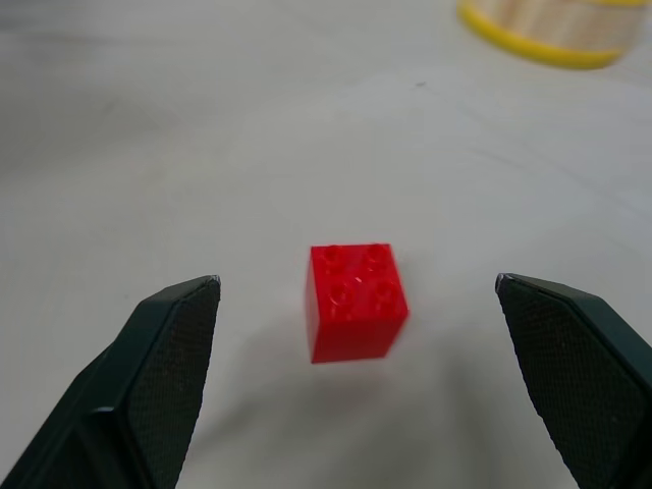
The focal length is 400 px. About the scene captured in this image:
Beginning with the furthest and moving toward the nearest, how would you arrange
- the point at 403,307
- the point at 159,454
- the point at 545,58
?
the point at 545,58 > the point at 403,307 > the point at 159,454

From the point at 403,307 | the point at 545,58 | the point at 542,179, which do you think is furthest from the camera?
the point at 545,58

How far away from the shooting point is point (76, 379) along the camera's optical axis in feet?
0.200

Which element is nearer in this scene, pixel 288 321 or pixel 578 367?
pixel 578 367

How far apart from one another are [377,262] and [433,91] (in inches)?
7.47

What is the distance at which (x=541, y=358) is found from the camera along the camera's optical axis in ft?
0.271

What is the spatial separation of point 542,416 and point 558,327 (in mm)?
20

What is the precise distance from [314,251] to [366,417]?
5.6 cm

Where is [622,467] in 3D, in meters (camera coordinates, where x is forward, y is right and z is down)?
(0.061, 0.046, 0.034)

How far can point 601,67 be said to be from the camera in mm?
324

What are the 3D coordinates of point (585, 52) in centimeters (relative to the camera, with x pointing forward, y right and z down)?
(30.9, 20.6, -14.9)

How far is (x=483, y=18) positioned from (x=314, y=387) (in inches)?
13.08

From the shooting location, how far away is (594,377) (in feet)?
0.221

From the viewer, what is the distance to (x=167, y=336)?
6.9 cm

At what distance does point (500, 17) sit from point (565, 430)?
342 millimetres

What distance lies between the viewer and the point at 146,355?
0.206 ft

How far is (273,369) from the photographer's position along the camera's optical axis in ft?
0.438

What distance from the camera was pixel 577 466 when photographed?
0.072 metres

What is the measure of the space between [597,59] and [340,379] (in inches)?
13.21

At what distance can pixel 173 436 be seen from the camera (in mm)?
70

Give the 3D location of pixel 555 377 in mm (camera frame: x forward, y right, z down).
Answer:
(78, 46, 26)

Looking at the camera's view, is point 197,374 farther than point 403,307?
No

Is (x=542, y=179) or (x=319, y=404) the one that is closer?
(x=319, y=404)
